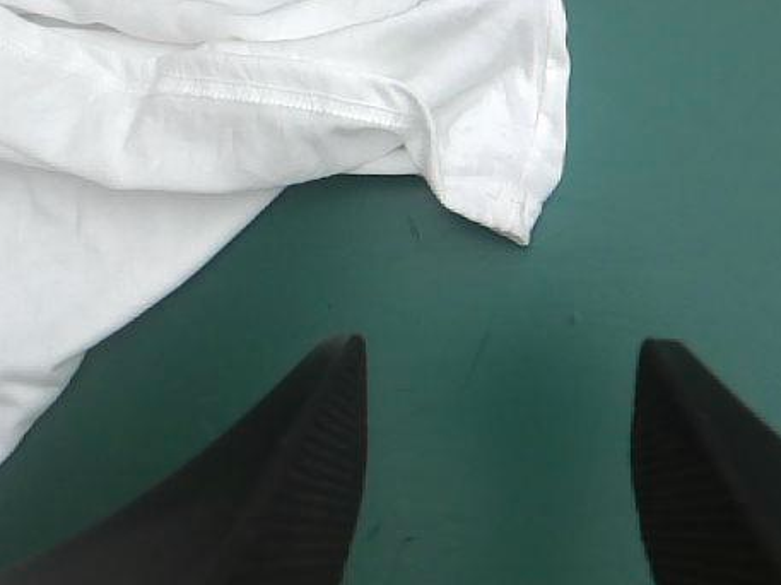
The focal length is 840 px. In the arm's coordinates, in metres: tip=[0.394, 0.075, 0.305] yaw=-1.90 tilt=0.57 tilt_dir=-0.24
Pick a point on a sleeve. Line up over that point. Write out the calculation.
Sleeve: pixel (493, 96)
Where the gripper would land: (519, 370)
Gap right in the image ≈ -0.013 m
Gap up in the image ≈ 0.113 m
Image right, in the arm's axes = (cos(yaw), sin(yaw)) = (cos(-1.90), sin(-1.90)) = (-0.323, -0.946)
Image up, in the arm's axes = (-sin(yaw), cos(yaw)) = (0.946, -0.323)
Move = gap right × image right + gap up × image up = -0.013 × (-0.323, -0.946) + 0.113 × (0.946, -0.323) = (0.111, -0.024) m
Target = tip + move = (0.394, 0.075) + (0.111, -0.024) = (0.505, 0.051) m
Distance to move = √(0.111² + (-0.024)²) = 0.114 m
Lined up to begin with (within 0.02 m)? 0.114 ≥ 0.02, so no
